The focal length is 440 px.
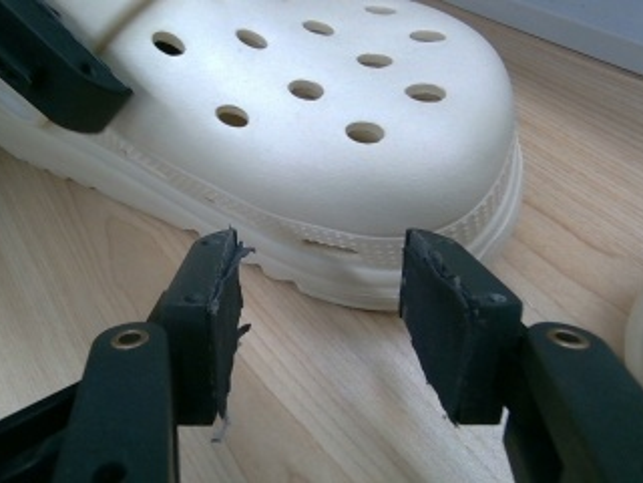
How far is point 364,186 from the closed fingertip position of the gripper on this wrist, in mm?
29

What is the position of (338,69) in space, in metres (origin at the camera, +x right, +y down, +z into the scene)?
(0.004, -0.039, 0.099)

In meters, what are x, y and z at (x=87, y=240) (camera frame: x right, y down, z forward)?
(-0.101, 0.000, 0.180)

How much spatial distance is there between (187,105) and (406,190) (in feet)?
0.171

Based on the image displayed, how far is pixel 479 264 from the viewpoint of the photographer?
0.266 feet

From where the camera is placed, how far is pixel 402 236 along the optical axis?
3.84 inches

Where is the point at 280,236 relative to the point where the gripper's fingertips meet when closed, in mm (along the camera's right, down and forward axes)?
(-11, -8, 4)

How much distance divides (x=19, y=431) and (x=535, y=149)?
188 mm

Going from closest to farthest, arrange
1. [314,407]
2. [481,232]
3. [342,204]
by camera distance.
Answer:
[342,204] → [481,232] → [314,407]

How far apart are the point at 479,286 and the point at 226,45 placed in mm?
77

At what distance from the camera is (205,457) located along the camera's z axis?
13.5 cm

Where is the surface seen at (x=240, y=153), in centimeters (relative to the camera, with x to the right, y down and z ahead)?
(-1.8, -2.0, 9.7)

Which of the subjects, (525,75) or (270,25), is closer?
(270,25)

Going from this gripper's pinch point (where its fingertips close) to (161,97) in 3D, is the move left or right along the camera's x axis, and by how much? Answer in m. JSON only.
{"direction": "left", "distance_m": 0.036}

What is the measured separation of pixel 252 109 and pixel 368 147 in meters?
0.027

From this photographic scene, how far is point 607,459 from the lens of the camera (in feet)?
0.167

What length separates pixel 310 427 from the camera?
0.138 meters

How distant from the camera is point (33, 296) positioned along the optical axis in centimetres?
16.9

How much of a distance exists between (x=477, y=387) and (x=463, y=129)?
0.166 ft

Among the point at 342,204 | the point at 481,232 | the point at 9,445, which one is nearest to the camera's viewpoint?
the point at 9,445

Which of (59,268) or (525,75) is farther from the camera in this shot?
(525,75)

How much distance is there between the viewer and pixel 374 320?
0.153 meters

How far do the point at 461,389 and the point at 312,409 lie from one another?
7.5 cm

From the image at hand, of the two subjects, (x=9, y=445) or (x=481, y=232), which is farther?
(x=481, y=232)

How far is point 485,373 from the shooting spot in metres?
0.074

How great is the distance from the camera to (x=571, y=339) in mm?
70

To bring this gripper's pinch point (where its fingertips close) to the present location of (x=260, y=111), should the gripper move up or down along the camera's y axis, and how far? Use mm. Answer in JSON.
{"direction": "up", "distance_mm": 35}
